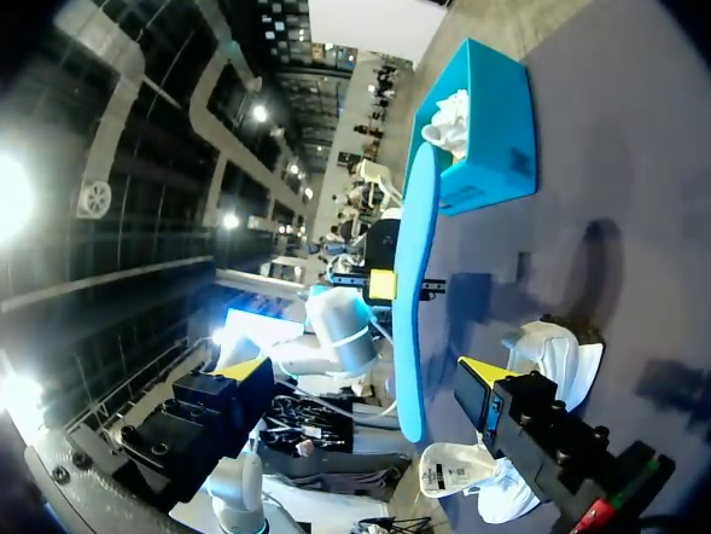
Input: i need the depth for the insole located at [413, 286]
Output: 17 centimeters
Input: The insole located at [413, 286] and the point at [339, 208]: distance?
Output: 647 centimeters
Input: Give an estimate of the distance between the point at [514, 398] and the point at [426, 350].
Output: 66 centimeters
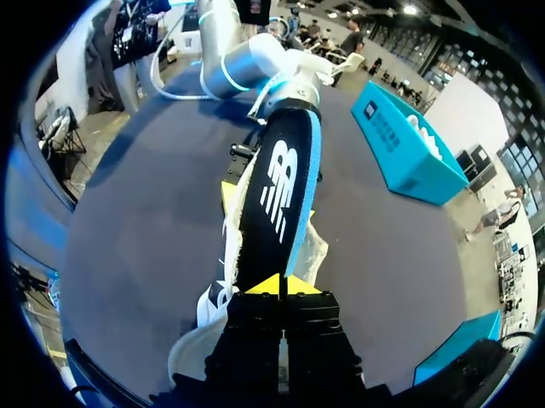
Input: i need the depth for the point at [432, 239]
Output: 34 centimeters
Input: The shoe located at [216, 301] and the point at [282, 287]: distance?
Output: 11 centimeters
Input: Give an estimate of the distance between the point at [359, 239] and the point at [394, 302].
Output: 13 centimeters
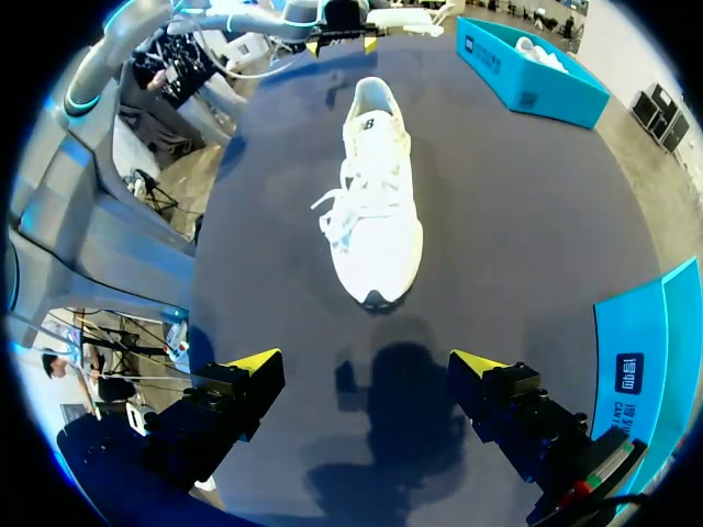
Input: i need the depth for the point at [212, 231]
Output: 35 centimeters
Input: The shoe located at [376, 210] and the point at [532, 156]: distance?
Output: 32 centimeters
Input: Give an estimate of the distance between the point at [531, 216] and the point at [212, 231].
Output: 52 centimeters
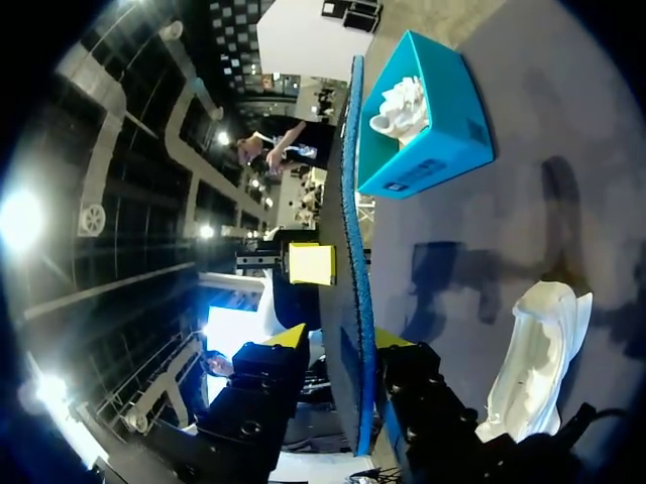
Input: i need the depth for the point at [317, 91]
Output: 536 centimeters
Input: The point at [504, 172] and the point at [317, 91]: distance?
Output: 709 centimeters
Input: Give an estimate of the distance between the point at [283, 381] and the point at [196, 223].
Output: 659 centimeters
